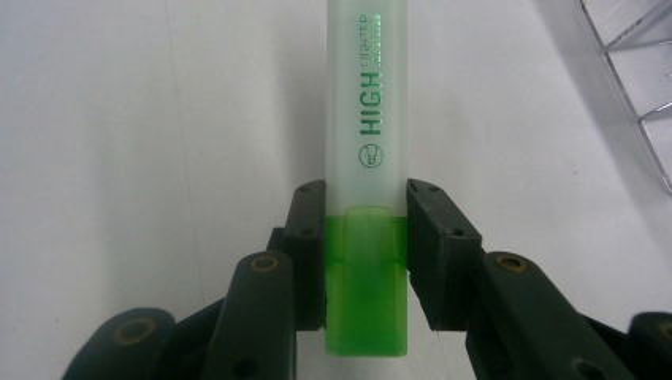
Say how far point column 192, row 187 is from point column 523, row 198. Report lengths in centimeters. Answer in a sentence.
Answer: As the crow flies, point column 192, row 187 to point column 523, row 198 is 15.2 cm.
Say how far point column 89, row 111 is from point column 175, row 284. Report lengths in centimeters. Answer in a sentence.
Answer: As the crow flies, point column 89, row 111 to point column 175, row 284 is 9.3 cm.
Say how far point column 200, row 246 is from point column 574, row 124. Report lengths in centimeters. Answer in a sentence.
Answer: As the crow flies, point column 200, row 246 to point column 574, row 124 is 18.8 cm.
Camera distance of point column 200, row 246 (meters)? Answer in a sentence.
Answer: In this image, the depth of point column 200, row 246 is roughly 0.148 m.
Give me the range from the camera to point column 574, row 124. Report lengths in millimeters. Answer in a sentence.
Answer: The range from the camera to point column 574, row 124 is 170 mm.
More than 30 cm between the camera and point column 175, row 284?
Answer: No
